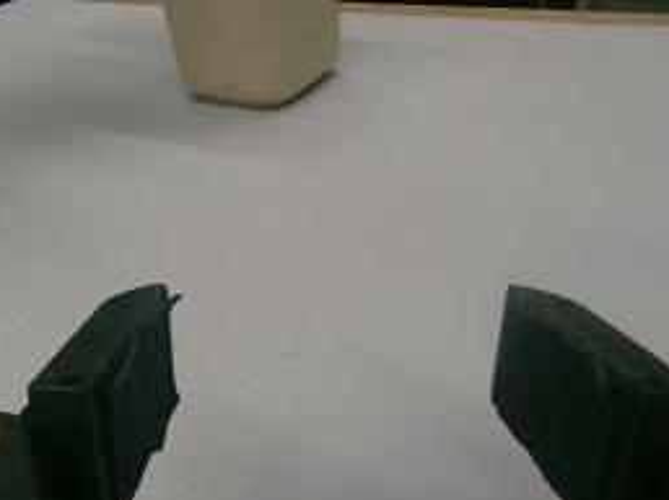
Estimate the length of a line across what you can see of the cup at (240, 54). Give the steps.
Physical span ≈ 9.6 cm
Endpoints: (175, 54), (338, 54)
Span in pixels = 338 - 175 = 163 px
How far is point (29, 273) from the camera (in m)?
0.228
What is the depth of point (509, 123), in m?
0.274
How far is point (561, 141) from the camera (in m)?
0.255
